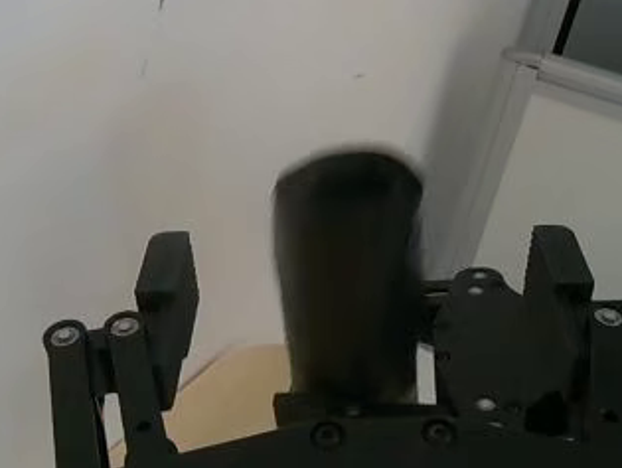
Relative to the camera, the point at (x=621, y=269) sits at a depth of 80.3cm.
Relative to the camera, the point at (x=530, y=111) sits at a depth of 79.0cm.
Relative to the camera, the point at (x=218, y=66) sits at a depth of 35.3cm.
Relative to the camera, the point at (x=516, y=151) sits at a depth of 80.9cm.
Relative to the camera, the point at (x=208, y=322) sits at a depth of 47.2cm.
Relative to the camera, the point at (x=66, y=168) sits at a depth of 28.9cm.
